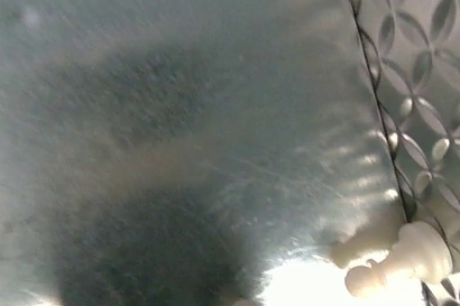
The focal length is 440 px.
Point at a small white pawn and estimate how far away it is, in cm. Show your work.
Location: (421, 256)
Edges: (351, 268), (448, 248)
Size in the image = sqrt((448 - 351)**2 + (268 - 248)**2) = 99 px
Physical size ~ 2.3 cm
Distance from the camera = focal length * physical size / size in the image = 440 * 2.3 / 99 = 10.2 cm
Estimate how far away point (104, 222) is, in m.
0.097
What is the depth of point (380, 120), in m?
0.110
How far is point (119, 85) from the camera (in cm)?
9.2
